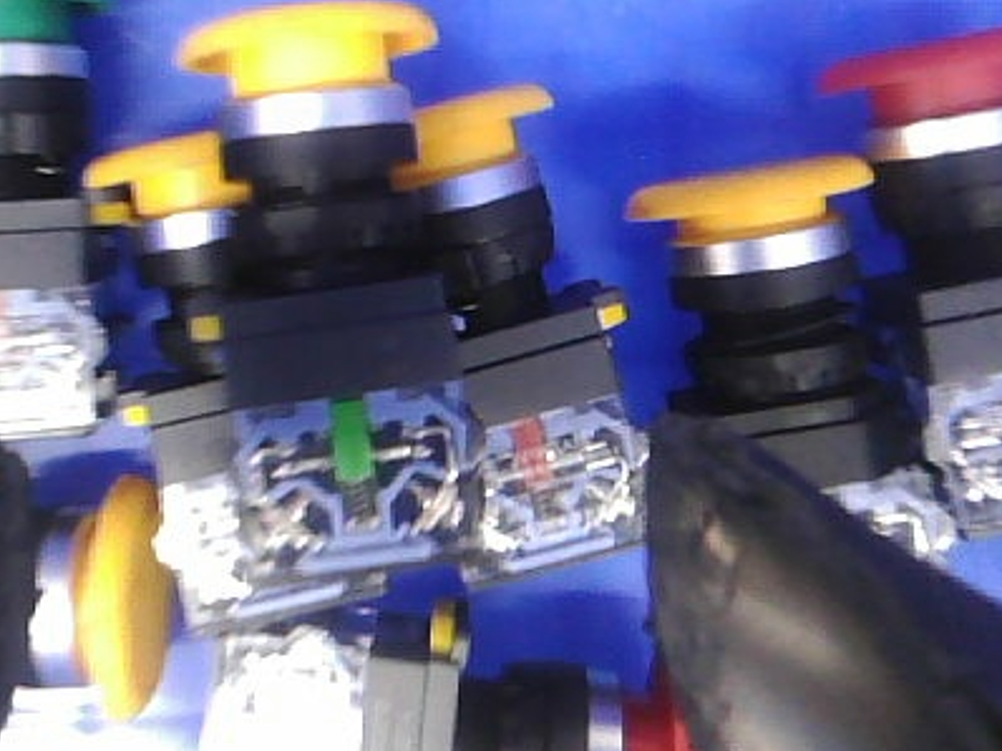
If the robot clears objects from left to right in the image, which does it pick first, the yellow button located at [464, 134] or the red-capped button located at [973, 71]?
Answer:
the yellow button
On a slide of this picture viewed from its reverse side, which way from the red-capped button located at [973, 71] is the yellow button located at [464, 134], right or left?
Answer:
right
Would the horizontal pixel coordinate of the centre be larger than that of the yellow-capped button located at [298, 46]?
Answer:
yes
